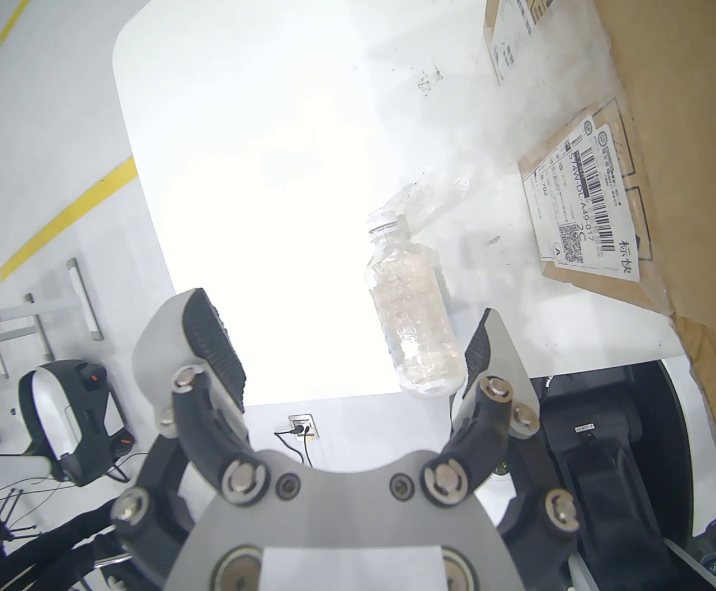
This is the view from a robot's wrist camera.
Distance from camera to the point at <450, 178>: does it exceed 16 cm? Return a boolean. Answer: True
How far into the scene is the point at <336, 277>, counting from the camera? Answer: 31.4 cm
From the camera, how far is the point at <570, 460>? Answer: 59.0 cm
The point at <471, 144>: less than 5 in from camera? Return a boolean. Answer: False
